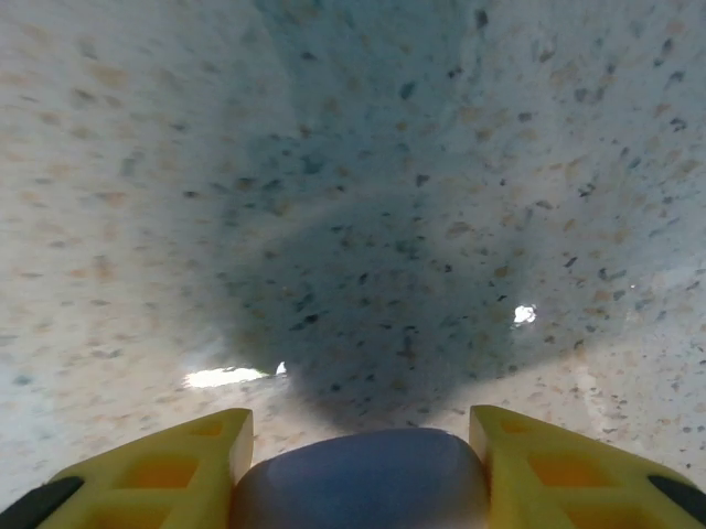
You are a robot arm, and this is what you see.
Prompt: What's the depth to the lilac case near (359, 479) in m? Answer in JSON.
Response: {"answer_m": 0.070}

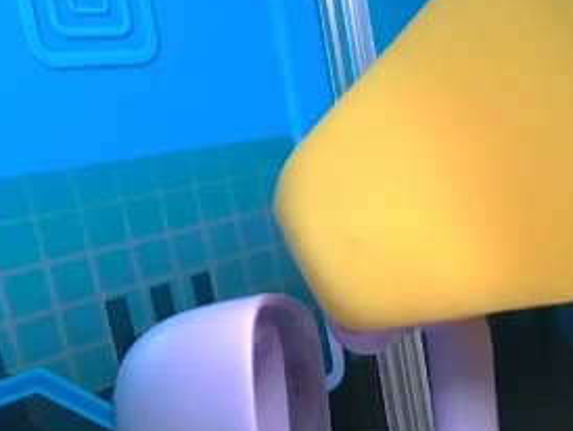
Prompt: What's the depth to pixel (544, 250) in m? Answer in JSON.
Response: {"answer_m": 0.059}

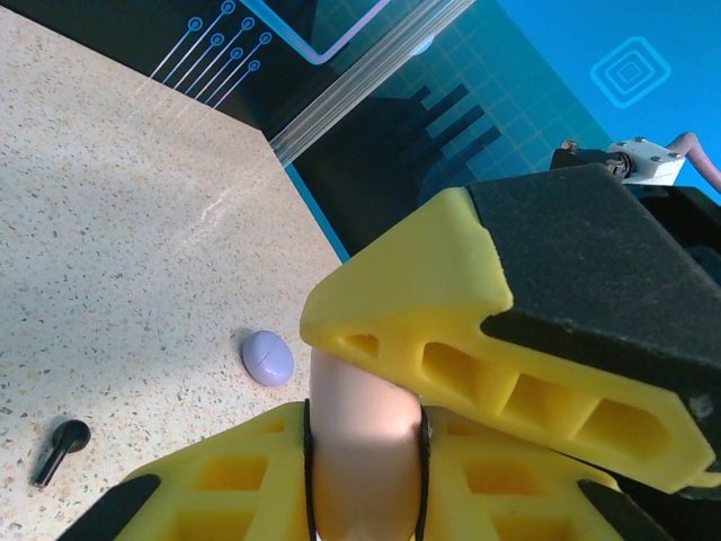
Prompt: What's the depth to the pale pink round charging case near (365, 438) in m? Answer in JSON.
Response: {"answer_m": 0.072}

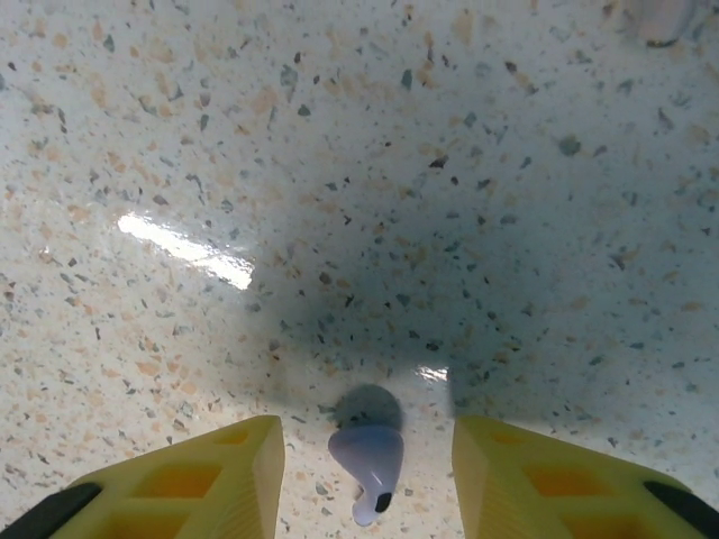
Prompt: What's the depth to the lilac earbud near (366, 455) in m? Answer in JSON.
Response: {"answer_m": 0.097}

